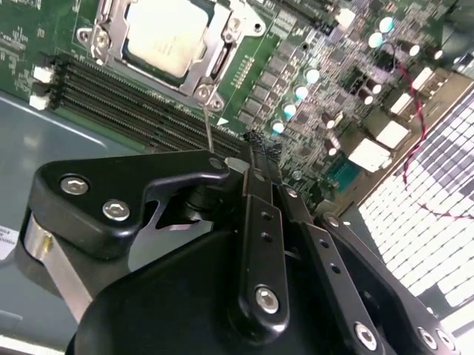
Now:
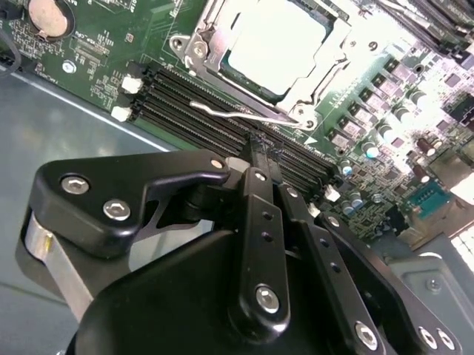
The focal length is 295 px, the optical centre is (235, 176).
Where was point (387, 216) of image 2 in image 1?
[310, 193]
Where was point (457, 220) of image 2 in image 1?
[364, 188]
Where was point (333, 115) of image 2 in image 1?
[238, 95]
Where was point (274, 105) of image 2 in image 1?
[178, 88]
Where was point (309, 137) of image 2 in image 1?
[221, 118]
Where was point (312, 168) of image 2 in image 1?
[230, 148]
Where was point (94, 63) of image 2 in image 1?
[13, 59]
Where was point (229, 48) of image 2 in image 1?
[127, 36]
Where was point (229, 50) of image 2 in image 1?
[127, 38]
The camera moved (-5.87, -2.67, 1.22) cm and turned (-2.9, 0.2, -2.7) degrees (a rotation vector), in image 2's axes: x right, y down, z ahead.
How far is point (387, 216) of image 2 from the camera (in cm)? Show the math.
In image 1: (310, 193)
Lens distortion: small
With the camera's turn undone = (310, 193) rotated by (2.9, -0.2, 2.7) degrees = (308, 182)
Disparity in x = 308 - 387 = -79 px
Pixels from centre = 308 - 235 = 73 px
Depth = (focal length * move right - pixels from centre * move ahead) / disparity = (295 * (-5.87) - 73 * 1.22) / (-79) = (-1731.65 - 89.06) / (-79) = -1820.71 / (-79) = 23.0 cm
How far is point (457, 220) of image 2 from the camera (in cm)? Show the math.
In image 1: (364, 188)
Lens distortion: small
With the camera's turn undone = (364, 188) rotated by (2.9, -0.2, 2.7) degrees = (362, 179)
Disparity in x = 362 - 457 = -95 px
Pixels from centre = 362 - 235 = 127 px
Depth = (focal length * move right - pixels from centre * move ahead) / disparity = (295 * (-5.87) - 127 * 1.22) / (-95) = (-1731.65 - 154.94) / (-95) = -1886.59 / (-95) = 19.9 cm
